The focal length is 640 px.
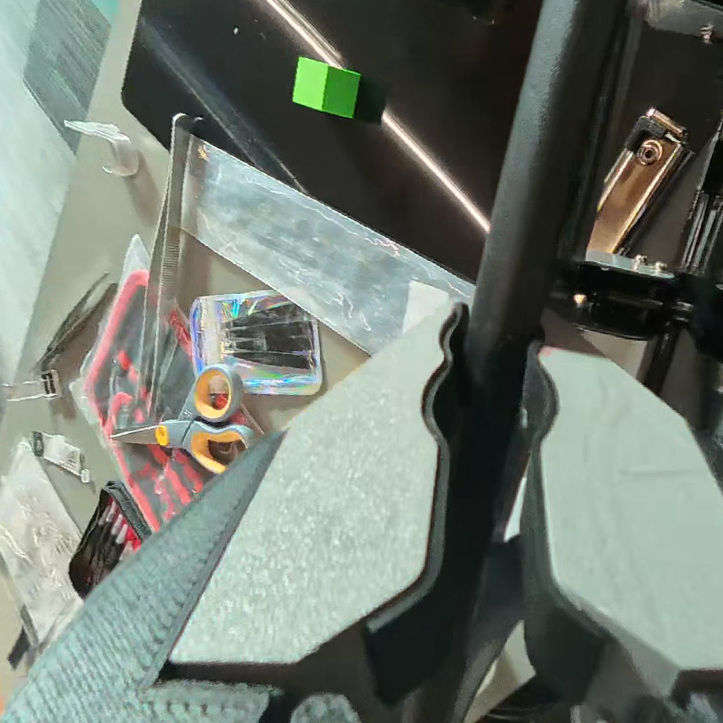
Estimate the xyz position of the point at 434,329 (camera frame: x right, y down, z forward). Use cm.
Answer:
(1.6, -0.6, 11.9)

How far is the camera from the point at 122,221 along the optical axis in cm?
60.3

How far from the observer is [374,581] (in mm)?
73

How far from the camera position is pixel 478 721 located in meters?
0.39

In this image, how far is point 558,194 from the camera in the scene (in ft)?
0.34

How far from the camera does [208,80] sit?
0.49 metres

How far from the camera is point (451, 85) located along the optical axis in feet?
1.13

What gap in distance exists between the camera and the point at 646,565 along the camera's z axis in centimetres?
6.8

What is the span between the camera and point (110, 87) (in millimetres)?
584

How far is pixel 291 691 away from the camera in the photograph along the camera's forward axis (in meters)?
0.07

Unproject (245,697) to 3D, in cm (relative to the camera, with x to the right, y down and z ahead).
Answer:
(-1.0, 3.3, 6.5)
